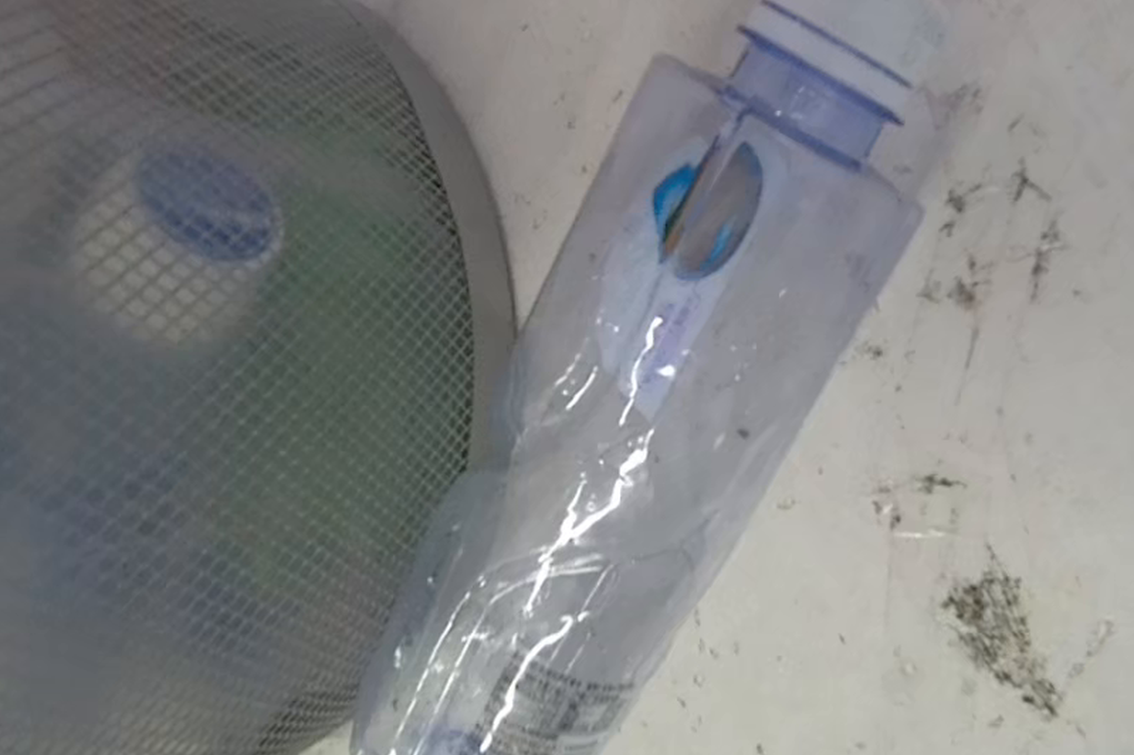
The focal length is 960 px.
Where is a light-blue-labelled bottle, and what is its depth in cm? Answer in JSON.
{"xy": [735, 237], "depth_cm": 16.2}
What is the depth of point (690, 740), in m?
0.220
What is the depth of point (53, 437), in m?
0.137
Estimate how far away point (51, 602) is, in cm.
13.9
